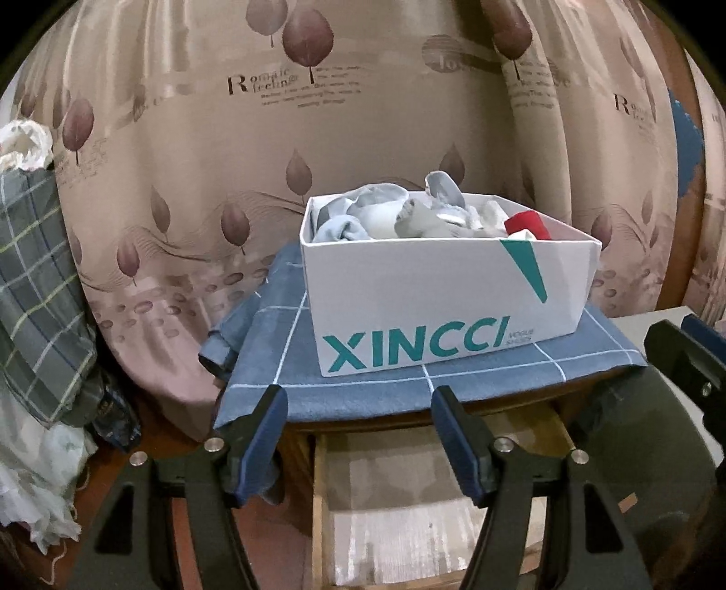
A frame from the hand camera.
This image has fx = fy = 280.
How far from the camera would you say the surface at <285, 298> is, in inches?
I'd say 14 in.
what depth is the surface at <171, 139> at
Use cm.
Roughly 35 cm from the viewpoint.
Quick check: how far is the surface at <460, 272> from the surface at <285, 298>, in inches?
The distance is about 9 in.
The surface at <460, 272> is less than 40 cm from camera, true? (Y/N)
Y
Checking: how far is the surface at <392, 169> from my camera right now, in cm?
Its depth is about 47 cm.
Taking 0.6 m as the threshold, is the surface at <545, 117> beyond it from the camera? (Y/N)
N
